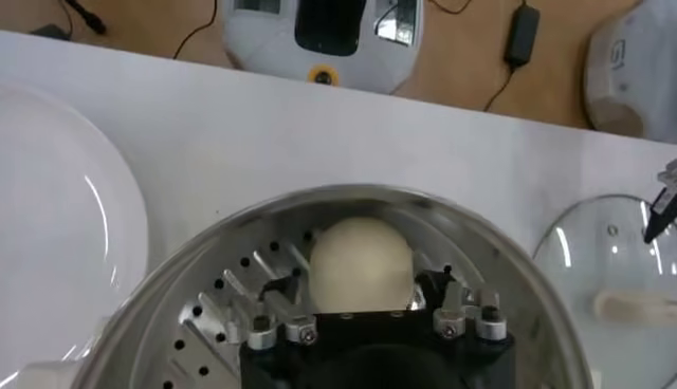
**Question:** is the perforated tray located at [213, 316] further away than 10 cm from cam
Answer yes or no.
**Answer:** Yes

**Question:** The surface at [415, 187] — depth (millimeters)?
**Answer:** Close to 426 mm.

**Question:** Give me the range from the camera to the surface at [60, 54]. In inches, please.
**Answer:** 13.6 in from the camera.

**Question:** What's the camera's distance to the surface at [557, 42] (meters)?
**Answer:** About 1.309 m.

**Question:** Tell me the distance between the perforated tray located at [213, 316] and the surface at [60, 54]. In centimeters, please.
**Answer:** Roughly 31.4 cm in a straight line.

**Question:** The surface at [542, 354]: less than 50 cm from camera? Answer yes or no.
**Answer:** Yes

